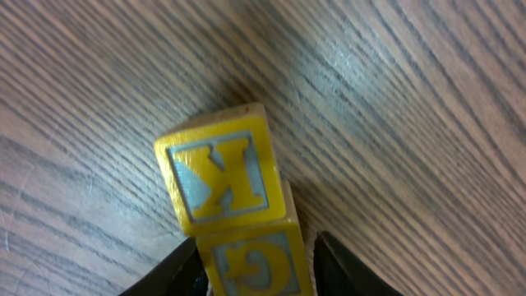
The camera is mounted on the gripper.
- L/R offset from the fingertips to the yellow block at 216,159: left: 1.1 centimeters
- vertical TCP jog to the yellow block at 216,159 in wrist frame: up: 4.0 centimeters
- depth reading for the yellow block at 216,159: 6.8 centimeters
